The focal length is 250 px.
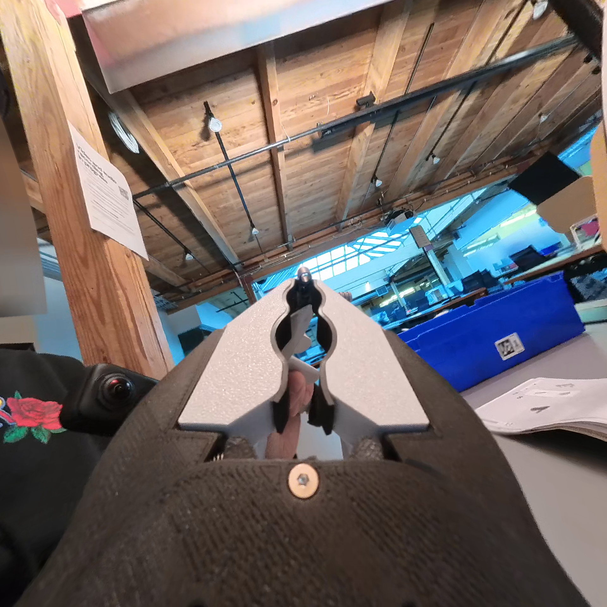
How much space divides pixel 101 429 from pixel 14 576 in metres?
0.106

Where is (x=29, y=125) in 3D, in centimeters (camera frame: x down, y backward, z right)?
(-63.7, -91.0, -97.9)

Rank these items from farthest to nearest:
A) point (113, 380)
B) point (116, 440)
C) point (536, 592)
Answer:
point (113, 380) → point (116, 440) → point (536, 592)

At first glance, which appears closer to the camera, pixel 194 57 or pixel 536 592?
pixel 536 592

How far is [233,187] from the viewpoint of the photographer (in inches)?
143.34

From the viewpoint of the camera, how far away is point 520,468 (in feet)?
0.647

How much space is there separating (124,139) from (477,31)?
383.4 cm

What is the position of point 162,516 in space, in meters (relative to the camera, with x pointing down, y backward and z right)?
(0.038, -0.045, -0.025)

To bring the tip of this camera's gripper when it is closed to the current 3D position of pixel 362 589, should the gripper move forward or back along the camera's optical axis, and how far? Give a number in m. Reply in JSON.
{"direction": "back", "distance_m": 0.115}

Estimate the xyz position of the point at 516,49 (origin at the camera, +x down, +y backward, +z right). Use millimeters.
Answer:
(-3380, -3393, 2832)

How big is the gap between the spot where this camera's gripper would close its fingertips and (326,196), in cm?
509.0

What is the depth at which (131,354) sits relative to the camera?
29.43 inches

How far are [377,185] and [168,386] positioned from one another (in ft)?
17.580

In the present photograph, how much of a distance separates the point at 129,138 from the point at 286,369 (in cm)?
278.9

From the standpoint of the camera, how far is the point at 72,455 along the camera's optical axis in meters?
0.248

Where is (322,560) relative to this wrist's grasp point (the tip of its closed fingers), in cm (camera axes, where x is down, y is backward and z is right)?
(5.5, 11.2, 0.3)

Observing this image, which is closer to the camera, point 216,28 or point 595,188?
point 595,188

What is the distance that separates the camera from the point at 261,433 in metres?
0.073

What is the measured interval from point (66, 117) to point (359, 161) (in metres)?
3.681

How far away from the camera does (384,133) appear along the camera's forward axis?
384.8 cm

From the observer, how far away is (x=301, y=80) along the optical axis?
264.8cm

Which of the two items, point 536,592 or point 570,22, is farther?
point 570,22

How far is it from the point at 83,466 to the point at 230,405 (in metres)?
0.298

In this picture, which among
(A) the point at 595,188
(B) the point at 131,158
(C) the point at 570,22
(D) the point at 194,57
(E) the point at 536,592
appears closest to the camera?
(E) the point at 536,592

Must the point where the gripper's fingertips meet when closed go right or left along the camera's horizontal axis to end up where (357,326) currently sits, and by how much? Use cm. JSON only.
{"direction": "right", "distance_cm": 2.0}

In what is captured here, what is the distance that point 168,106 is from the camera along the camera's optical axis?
237.3 cm

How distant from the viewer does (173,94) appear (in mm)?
2298
